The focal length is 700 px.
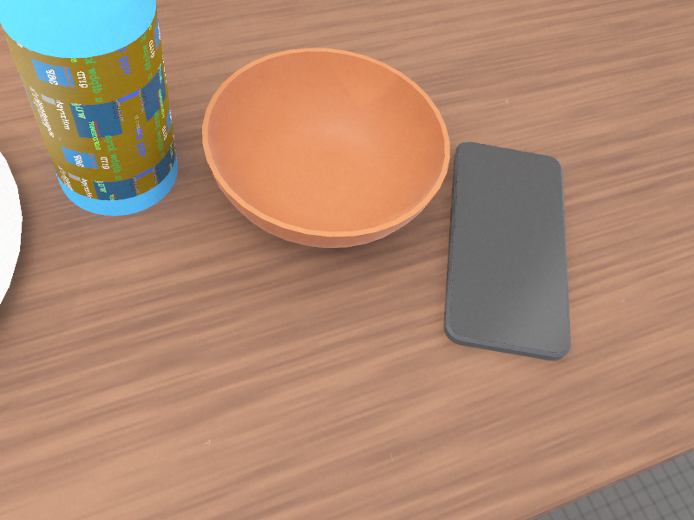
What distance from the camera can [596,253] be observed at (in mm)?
434

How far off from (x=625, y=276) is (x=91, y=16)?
12.93 inches

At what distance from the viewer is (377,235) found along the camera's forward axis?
0.369 meters

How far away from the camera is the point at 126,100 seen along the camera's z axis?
33.9cm

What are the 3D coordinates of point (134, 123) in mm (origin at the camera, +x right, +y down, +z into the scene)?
(-108, -69, 354)

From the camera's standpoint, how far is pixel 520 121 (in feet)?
1.600

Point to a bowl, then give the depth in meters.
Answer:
(325, 146), 0.449 meters

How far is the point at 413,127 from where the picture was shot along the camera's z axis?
0.431 metres

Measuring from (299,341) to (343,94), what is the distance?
16.6 centimetres

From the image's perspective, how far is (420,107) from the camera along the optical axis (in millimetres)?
424

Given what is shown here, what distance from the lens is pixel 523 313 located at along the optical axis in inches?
15.57

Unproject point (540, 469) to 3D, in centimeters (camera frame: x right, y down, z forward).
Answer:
(9.9, 10.7, 35.7)

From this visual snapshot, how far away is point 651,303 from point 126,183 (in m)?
0.315

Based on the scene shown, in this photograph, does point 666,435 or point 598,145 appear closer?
point 666,435

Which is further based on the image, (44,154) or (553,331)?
(44,154)

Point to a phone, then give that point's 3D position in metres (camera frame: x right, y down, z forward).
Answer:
[507,253], at (0.096, -0.004, 0.416)

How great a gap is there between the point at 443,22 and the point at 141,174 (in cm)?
27.4

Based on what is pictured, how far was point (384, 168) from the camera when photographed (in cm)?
44.0

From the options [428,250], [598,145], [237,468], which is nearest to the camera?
[237,468]
